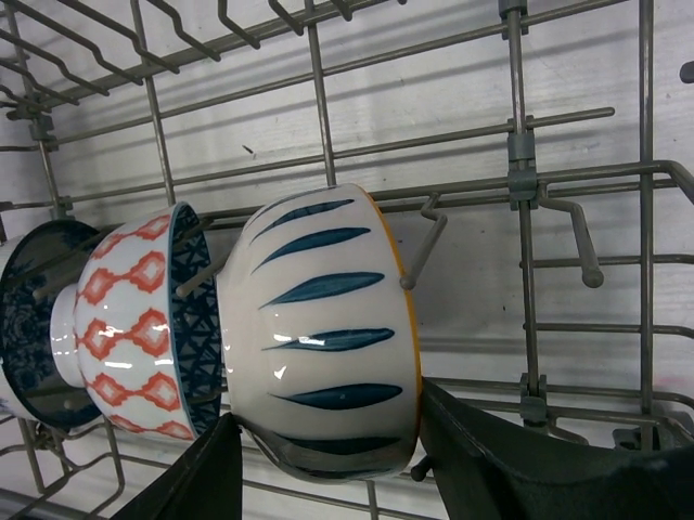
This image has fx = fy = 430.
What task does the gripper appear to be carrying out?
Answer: The gripper appears to be loading a bowl into, or unloading it from, a dish rack.
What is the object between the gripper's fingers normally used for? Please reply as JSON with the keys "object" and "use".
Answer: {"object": "bowl", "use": "holding and serving food"}
Give the 3D distance separating the point at 620,41 and the blue-striped bowl @ 325,325.
Answer: Just about 15.0 centimeters.
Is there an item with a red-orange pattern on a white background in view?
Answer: Yes, an item with a red-orange pattern on a white background is in view.
Which one is more distant from the lens: the point at 437,79 or the blue-striped bowl @ 325,325?
Answer: The point at 437,79 is the more distant one.
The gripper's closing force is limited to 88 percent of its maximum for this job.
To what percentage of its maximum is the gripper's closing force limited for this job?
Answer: 88 percent.
